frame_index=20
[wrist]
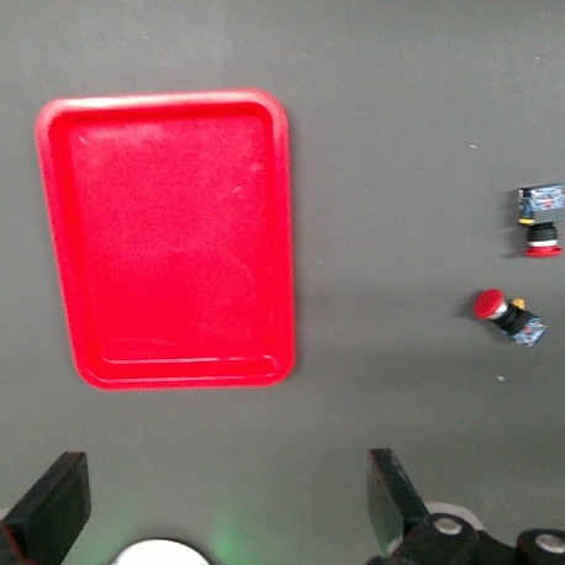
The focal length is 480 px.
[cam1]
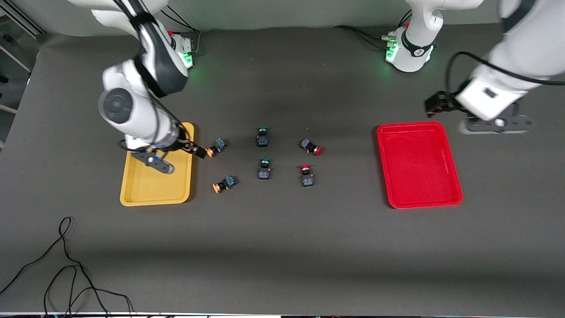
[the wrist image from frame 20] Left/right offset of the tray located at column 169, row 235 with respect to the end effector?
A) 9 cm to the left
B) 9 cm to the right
A) 9 cm to the left
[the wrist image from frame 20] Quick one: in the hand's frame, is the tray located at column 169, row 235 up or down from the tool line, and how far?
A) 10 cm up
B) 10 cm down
A) 10 cm up
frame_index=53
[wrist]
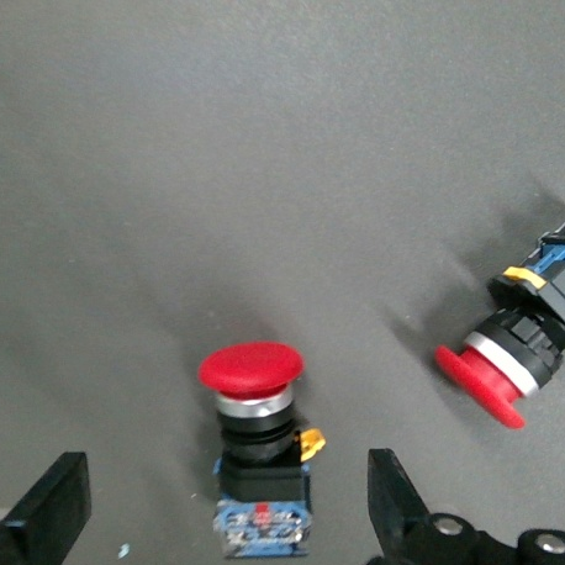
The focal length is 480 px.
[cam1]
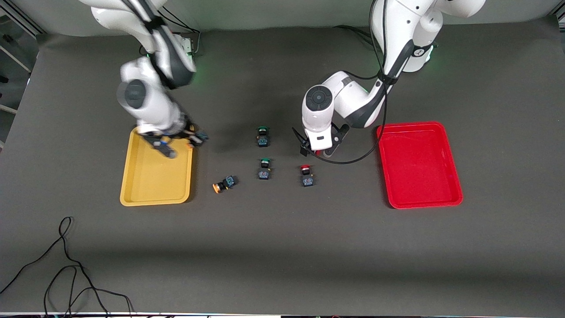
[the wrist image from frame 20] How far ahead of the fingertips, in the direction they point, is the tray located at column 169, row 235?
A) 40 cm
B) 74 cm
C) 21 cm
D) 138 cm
A) 40 cm
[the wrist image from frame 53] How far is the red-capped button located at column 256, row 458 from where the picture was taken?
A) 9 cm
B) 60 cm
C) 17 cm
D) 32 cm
C) 17 cm
